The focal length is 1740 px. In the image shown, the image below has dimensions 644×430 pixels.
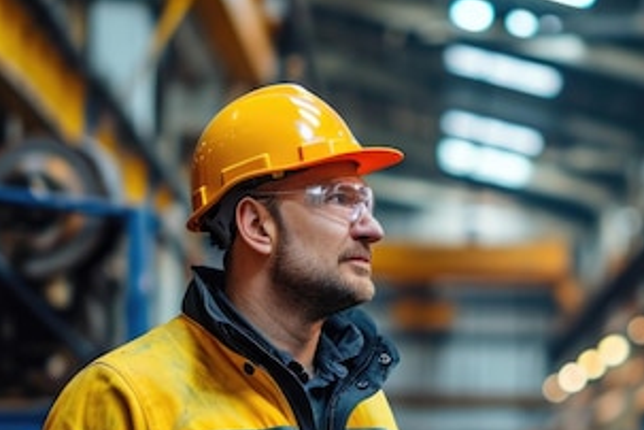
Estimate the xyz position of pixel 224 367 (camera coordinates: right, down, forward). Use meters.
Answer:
(-0.14, 0.22, 2.57)

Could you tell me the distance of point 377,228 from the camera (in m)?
2.73

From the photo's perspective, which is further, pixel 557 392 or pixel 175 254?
pixel 557 392

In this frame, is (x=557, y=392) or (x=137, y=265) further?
(x=557, y=392)

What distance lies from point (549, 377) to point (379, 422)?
93.5 ft

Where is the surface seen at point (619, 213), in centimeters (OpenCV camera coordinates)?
(485, -2, 2827)

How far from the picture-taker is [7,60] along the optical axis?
9.61m

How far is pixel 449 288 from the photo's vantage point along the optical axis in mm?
33008

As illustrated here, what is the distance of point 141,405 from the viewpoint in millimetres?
2432

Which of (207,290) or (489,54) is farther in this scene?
(489,54)

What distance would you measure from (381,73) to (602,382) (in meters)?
6.35

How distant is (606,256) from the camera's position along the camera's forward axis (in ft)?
95.2

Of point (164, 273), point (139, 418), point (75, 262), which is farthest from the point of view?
point (164, 273)

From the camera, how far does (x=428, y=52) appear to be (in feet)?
78.2

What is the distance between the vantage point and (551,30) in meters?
19.8

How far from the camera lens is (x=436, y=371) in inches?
1311

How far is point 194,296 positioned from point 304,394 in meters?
0.23

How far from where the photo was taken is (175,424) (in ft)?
8.06

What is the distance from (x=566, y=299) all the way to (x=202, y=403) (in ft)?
92.6

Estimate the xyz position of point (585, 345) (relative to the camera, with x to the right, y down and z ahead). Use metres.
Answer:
(3.54, 1.75, 23.24)

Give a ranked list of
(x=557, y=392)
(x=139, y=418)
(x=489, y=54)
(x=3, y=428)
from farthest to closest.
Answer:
(x=557, y=392), (x=489, y=54), (x=3, y=428), (x=139, y=418)

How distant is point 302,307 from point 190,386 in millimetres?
249

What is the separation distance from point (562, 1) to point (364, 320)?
56.8 ft
